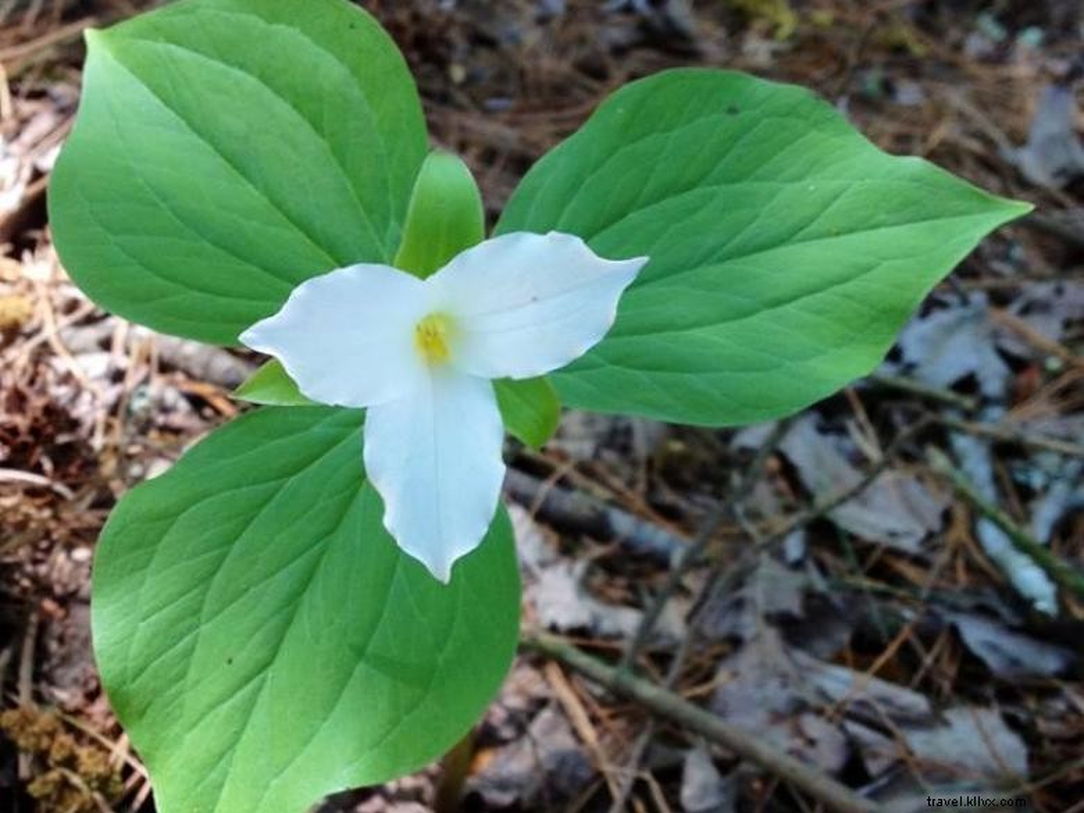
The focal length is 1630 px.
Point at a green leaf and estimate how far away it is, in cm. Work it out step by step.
Location: (744, 245)
Edges: (498, 228), (1023, 211)
Span in pixels = √((1023 - 498)² + (228 - 211)²) = 525 px
Physical span ≈ 12.0 cm
Distance = focal length · physical span / span in pixels = 1630 · 12.0 / 525 = 37.3 cm
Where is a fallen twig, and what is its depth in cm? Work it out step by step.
Location: (592, 517)
Edges: (505, 482), (680, 551)
Span in pixels = √((680 - 505)² + (551 - 482)²) = 188 px
Physical span ≈ 5.9 cm
Distance = focal length · physical span / span in pixels = 1630 · 5.9 / 188 = 51.2 cm
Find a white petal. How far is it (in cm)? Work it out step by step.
Location: (530, 302)
Edges: (455, 318), (646, 260)
Span in pixels = √((646 - 455)² + (318 - 260)²) = 200 px
Physical span ≈ 4.0 cm
Distance = focal length · physical span / span in pixels = 1630 · 4.0 / 200 = 32.6 cm
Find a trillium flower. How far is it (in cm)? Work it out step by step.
Location: (444, 368)
Edges: (366, 441), (580, 241)
Span in pixels = √((580 - 366)² + (441 - 241)²) = 293 px
Physical span ≈ 5.8 cm
Distance = focal length · physical span / span in pixels = 1630 · 5.8 / 293 = 32.3 cm
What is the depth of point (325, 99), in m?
0.375
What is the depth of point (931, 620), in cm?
49.9
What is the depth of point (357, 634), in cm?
35.8
